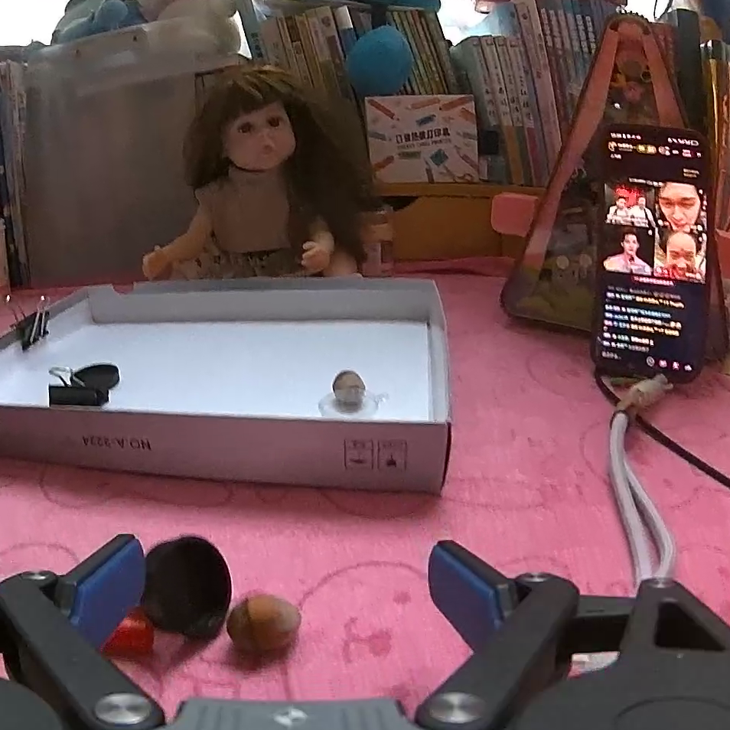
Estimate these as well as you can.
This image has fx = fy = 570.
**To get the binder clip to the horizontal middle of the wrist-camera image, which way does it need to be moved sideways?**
right

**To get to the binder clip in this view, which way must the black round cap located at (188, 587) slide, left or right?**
left

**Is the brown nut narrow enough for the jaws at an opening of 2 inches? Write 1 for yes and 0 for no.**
1

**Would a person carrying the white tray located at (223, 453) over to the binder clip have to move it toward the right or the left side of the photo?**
left

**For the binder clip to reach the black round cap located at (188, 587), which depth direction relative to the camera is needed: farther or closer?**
closer

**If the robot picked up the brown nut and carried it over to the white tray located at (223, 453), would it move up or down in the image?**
up

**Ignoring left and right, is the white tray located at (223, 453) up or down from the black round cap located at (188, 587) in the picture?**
up

